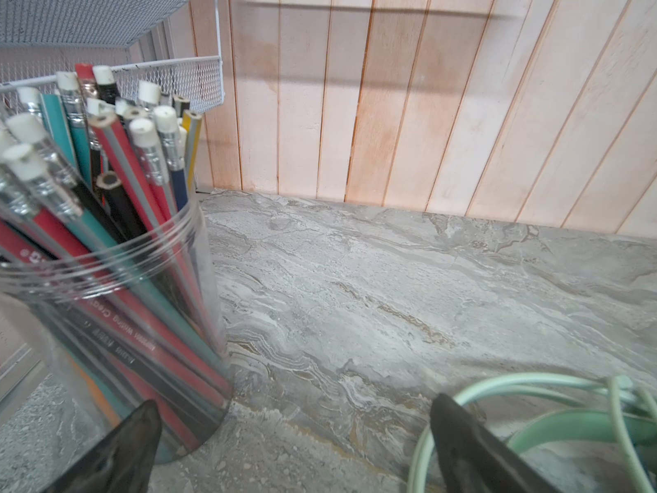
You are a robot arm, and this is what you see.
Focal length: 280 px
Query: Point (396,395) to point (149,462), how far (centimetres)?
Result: 18.1cm
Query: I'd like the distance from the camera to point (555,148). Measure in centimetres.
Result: 44.2cm
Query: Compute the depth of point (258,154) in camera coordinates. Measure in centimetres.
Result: 46.3cm
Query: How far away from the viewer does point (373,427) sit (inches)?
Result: 7.7in
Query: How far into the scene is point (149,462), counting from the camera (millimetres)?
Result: 73mm
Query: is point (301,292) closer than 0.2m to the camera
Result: no
